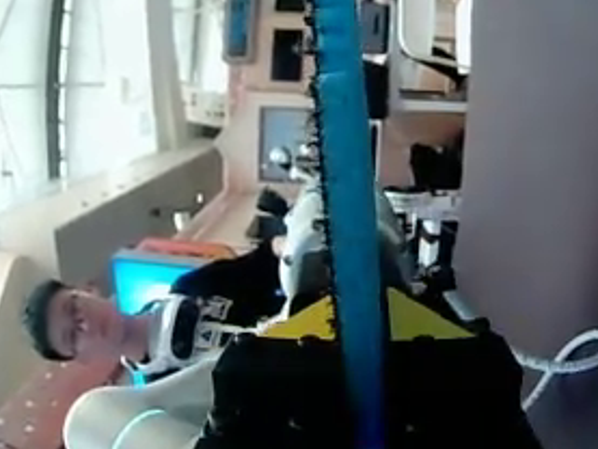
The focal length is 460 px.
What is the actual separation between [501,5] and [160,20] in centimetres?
730.1

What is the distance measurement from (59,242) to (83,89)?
279.9 cm

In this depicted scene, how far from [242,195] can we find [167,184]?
1400 mm

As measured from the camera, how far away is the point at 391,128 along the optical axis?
251.2 cm

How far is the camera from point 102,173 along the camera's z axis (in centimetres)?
764.8

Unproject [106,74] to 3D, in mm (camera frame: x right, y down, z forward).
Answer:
(-3562, -2503, 7403)

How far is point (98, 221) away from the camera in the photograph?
7277 millimetres

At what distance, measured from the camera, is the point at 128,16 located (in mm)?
6896

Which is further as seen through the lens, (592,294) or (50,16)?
(50,16)

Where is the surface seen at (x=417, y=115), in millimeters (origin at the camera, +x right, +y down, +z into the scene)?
(674, -614, 2467)

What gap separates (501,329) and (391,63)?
76.75 inches

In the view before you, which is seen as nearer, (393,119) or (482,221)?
(482,221)

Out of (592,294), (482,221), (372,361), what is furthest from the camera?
(482,221)

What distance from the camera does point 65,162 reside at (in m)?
7.942

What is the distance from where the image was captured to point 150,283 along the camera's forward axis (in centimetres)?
157.9

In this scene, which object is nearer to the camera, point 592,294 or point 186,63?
point 592,294

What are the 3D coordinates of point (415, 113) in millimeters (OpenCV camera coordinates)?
(663, -627, 2471)

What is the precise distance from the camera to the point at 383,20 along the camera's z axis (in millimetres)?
2277

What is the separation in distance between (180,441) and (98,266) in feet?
25.957

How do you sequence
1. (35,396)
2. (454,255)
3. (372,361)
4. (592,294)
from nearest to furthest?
(372,361) < (592,294) < (454,255) < (35,396)

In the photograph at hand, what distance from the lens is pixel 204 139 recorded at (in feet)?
25.710

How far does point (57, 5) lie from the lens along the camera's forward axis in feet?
22.358

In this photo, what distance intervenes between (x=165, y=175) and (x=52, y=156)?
7.861 ft
